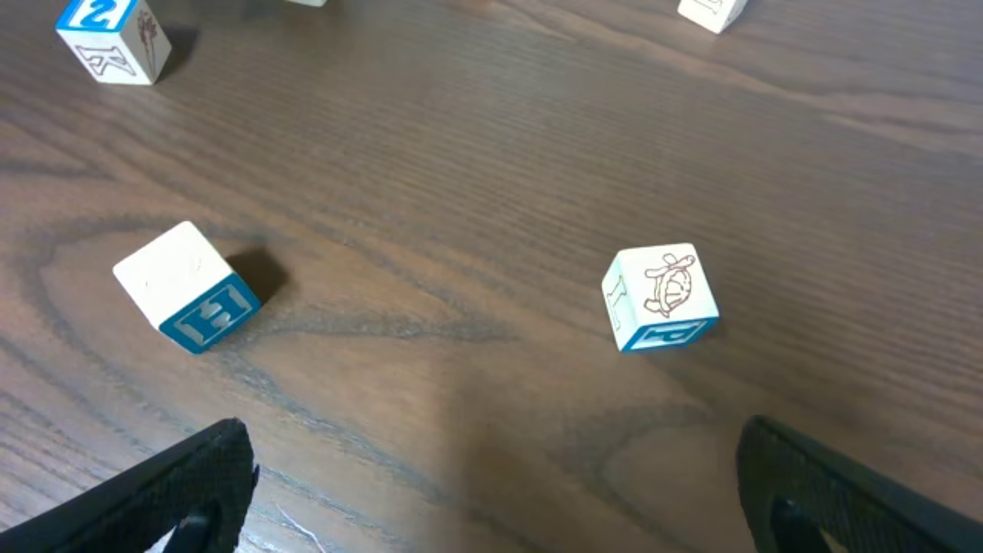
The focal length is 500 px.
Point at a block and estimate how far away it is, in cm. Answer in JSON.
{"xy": [195, 300], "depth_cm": 16.7}
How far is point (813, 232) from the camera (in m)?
0.225
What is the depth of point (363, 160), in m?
0.233
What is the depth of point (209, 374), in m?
0.185
